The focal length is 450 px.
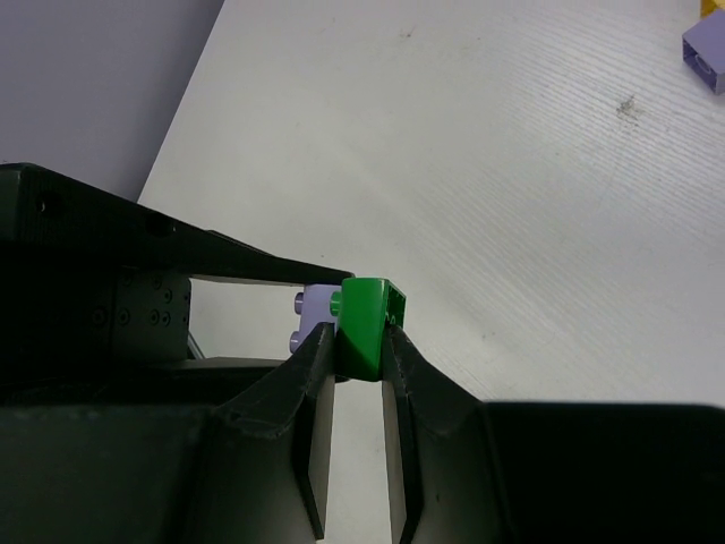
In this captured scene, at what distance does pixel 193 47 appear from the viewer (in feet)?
1.952

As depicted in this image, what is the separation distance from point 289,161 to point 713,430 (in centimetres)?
46.0

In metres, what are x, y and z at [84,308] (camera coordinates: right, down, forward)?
(-0.091, 0.013, 0.147)

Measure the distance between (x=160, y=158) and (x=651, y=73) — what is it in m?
0.577

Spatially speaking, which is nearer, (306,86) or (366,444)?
(366,444)

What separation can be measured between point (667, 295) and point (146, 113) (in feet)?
2.101

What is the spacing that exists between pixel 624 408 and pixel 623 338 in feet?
0.939

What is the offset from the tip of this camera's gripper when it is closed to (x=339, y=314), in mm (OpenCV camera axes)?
(-7, -6, 2)

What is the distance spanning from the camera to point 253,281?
17.8cm

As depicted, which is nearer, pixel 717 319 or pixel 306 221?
pixel 717 319

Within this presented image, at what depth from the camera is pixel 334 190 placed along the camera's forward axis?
16.71 inches

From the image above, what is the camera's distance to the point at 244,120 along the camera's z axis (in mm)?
512

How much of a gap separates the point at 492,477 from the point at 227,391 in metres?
0.139

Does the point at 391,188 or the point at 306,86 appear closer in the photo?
the point at 391,188

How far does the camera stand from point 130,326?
16.8cm

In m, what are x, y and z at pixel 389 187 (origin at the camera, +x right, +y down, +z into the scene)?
(0.027, -0.072, 0.388)

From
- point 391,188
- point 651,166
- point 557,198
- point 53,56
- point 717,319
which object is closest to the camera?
point 717,319

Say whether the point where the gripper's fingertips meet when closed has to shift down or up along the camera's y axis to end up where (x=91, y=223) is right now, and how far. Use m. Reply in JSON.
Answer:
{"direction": "up", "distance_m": 0.035}

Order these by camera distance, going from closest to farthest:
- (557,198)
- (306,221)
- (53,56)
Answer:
1. (557,198)
2. (306,221)
3. (53,56)

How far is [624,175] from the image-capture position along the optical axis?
0.281 m

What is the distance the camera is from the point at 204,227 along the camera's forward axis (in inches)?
21.57

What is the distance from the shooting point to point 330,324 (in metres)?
0.147

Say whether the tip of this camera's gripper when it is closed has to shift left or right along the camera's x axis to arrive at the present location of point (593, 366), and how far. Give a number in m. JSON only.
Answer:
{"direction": "right", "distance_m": 0.152}

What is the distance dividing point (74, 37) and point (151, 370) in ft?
1.753

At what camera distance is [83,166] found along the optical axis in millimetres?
610

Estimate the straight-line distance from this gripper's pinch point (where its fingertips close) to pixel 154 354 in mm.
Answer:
91

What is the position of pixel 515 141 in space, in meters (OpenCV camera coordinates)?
(0.115, -0.094, 0.324)
